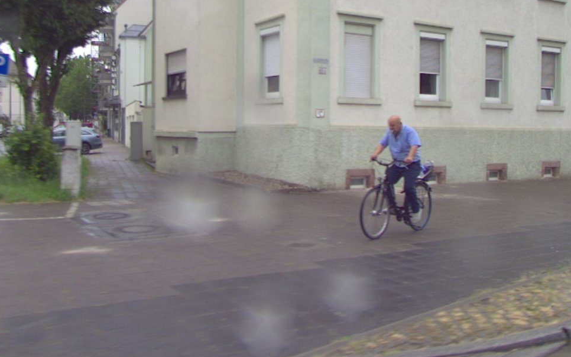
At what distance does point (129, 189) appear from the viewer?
1343 cm

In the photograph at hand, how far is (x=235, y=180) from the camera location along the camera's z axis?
1482 cm

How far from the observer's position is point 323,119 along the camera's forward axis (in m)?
14.2

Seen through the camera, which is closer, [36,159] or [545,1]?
[36,159]

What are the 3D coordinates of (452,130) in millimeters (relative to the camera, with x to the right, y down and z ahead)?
(4594, -1286, 16613)

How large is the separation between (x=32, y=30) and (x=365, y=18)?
26.8 ft

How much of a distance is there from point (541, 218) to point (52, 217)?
26.5ft

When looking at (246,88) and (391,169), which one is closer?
(391,169)

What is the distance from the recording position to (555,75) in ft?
63.6

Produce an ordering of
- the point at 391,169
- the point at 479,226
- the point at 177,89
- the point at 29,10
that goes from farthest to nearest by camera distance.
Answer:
the point at 177,89 > the point at 29,10 > the point at 479,226 > the point at 391,169

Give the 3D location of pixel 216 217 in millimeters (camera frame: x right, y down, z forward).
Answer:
(-1131, 594, 9466)

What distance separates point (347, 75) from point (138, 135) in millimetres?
12696

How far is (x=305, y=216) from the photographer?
9819mm

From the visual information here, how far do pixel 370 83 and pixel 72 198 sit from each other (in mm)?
7834

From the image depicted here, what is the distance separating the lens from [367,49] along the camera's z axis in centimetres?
1498

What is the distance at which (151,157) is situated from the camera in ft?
75.3

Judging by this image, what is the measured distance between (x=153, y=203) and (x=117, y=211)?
1.33 meters

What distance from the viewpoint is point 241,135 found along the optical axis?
1680 cm

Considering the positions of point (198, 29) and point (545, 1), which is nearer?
point (198, 29)

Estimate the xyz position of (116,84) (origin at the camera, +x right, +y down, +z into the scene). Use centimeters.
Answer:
(-1354, -722, 4564)

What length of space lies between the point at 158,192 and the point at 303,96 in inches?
165

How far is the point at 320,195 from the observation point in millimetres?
13022

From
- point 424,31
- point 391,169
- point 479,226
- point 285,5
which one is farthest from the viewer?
point 424,31
